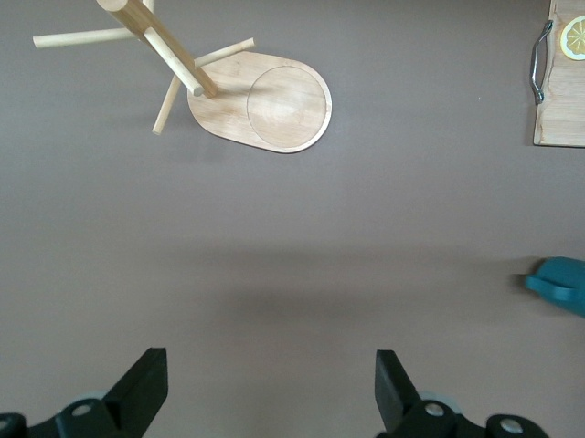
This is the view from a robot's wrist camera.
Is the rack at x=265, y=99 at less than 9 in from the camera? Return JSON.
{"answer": false}
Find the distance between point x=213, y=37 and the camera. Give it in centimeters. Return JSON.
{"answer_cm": 52}
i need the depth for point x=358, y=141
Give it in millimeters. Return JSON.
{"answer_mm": 543}
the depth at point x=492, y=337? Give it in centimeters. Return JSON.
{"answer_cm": 58}
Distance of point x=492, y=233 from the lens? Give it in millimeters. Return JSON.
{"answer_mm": 560}
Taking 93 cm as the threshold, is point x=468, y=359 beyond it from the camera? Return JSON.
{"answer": false}
